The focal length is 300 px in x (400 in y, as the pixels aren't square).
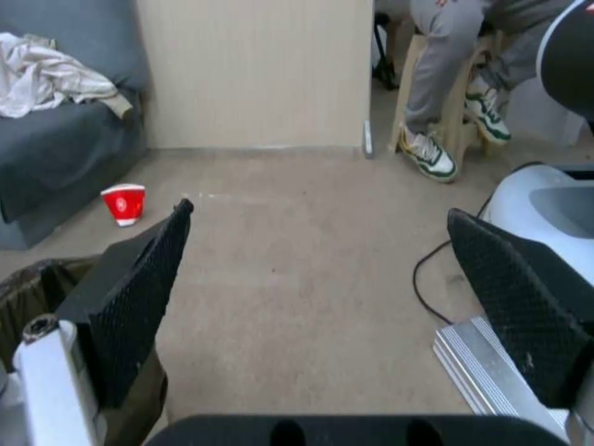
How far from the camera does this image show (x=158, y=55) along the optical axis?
1441mm

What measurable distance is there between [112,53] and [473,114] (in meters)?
1.57

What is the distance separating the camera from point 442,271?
0.86 meters

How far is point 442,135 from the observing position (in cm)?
123.8

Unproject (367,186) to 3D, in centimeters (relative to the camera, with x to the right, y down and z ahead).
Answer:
(28.2, -11.6, 124.9)

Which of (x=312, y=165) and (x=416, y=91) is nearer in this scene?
(x=416, y=91)

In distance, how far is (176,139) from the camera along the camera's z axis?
5.222ft

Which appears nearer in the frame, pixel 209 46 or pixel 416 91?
pixel 416 91

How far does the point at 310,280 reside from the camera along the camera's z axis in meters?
0.86

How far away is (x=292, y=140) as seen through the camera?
1547mm

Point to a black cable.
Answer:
(415,285)

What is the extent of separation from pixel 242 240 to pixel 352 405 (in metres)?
0.56

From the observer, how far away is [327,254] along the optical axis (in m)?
0.94

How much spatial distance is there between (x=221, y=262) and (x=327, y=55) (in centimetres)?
88.5

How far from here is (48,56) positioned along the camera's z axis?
1.19 meters

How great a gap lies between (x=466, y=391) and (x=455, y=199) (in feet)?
2.29

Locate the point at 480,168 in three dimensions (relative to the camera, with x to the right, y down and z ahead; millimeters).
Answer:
(796, -184, 1323)

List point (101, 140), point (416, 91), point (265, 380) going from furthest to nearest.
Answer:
point (101, 140)
point (416, 91)
point (265, 380)

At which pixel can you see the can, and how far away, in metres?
(38, 297), 0.509 metres
